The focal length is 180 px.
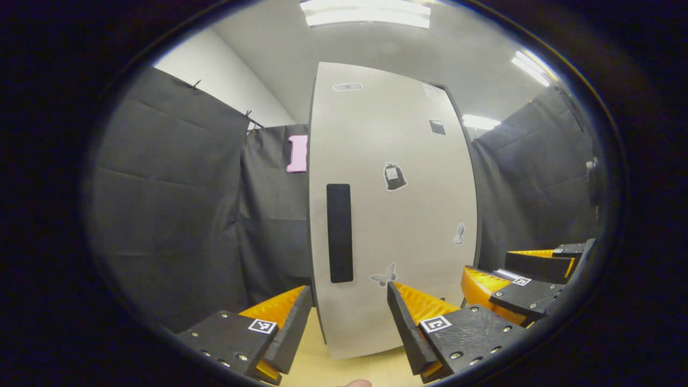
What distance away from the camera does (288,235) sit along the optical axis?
101.0 cm

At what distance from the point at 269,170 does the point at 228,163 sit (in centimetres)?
31.8

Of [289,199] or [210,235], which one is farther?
[289,199]

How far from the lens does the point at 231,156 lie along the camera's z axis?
1.050 m

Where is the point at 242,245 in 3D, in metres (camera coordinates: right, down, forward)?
(-0.681, 0.387, 0.979)

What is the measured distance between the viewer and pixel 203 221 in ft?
2.467

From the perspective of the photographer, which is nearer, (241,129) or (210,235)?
(210,235)

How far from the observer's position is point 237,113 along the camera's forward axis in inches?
43.59

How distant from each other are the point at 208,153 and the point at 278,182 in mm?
554

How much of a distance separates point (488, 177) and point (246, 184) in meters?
1.796

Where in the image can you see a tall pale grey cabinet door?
(398, 215)

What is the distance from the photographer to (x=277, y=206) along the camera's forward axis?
1.074 metres

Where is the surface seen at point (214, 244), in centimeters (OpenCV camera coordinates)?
(-78.4, 33.6, 79.0)

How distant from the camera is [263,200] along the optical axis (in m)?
1.069

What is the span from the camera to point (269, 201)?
107.4cm

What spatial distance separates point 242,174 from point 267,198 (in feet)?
0.963

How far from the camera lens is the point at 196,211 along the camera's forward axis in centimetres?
71.7
